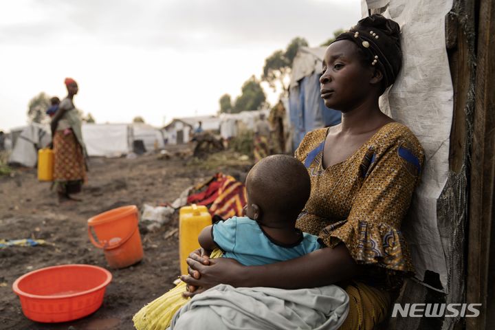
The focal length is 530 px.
Can you measure the yellow jerrycan at x=190, y=230 to the spot at pixel x=297, y=249 (metres)?
Looks like 0.96 m.
What's the distance from my viewpoint to the yellow jerrycan at x=190, y=230 (metres)?
That's 2.60 m.
Find the distance between the spot at pixel x=71, y=273 and the camera. [metres]
2.73 m or so.
What's the distance to the spot at pixel x=297, y=249 from the camera position (metres)?
Roughly 1.75 m from the viewpoint.
Where along the depth axis is the spot at pixel x=454, y=115, counting from the camera (metres)?
Around 1.72 m.
